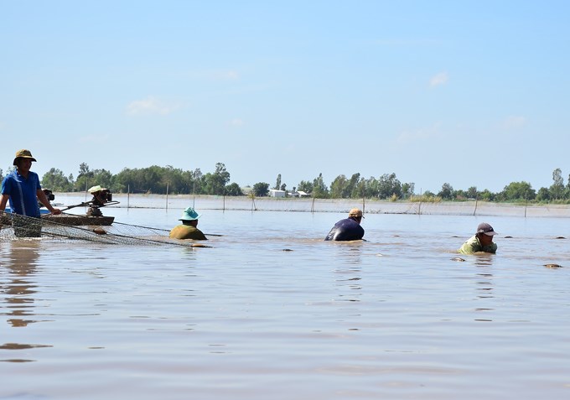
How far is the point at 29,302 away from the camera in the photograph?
7203 mm

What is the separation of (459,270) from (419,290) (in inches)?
118

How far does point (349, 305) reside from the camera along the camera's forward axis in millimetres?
7551

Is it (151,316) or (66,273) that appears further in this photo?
(66,273)

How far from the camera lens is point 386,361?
4988mm

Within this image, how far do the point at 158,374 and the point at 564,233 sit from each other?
99.4ft

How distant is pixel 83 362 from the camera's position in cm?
475

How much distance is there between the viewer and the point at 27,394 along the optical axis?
4008 millimetres

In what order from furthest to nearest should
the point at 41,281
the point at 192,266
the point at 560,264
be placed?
the point at 560,264
the point at 192,266
the point at 41,281

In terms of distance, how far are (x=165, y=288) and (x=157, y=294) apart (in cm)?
63

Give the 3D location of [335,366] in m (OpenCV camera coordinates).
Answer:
(0.28, 0.93, 4.77)

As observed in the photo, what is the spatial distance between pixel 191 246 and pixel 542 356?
34.9 feet

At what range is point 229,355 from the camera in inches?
200

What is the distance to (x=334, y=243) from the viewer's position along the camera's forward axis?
1764cm

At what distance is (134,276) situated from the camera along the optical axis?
9.77 metres

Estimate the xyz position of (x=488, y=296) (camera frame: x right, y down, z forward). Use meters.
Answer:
(2.07, 0.98, 8.69)

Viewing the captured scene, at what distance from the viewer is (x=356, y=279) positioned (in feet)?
33.4

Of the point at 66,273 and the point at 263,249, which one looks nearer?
the point at 66,273

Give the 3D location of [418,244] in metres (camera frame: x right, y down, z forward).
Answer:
(3.19, 1.06, 20.31)

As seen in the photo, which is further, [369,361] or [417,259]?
[417,259]

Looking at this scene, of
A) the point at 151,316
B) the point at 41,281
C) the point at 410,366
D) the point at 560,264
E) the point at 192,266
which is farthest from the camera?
the point at 560,264

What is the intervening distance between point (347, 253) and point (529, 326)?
847 cm

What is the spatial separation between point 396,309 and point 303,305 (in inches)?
31.7
